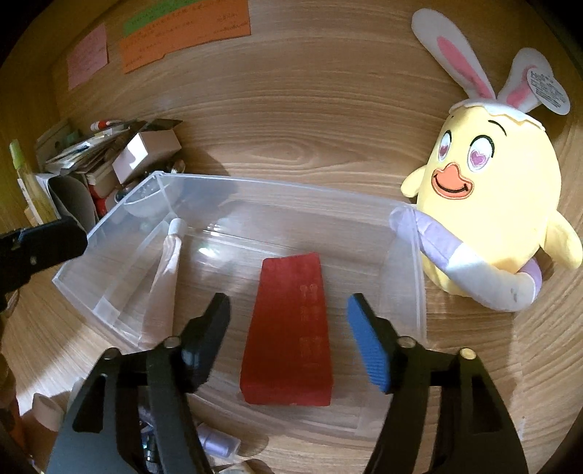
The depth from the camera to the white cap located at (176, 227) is 22.5 centimetres.
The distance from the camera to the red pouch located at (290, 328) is 14.7 centimetres.
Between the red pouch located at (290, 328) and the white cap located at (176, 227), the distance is 16.3 centimetres.
